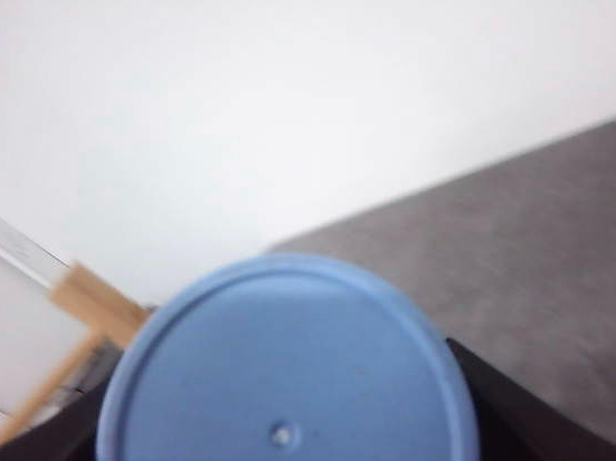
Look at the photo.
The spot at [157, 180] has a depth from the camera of 105.5 centimetres.
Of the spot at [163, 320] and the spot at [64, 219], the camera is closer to the spot at [163, 320].
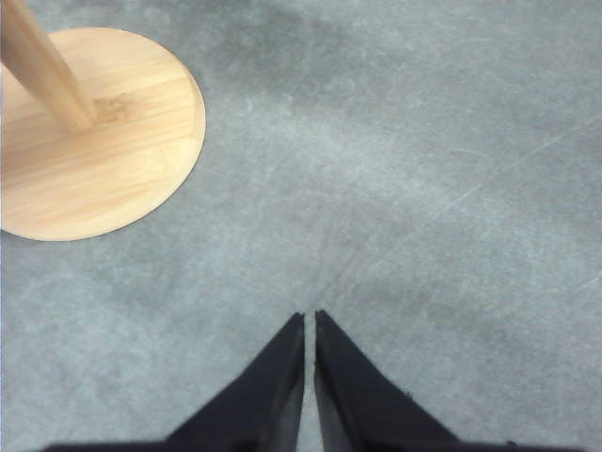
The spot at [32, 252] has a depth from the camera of 23.9 centimetres.
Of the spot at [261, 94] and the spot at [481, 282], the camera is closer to the spot at [481, 282].
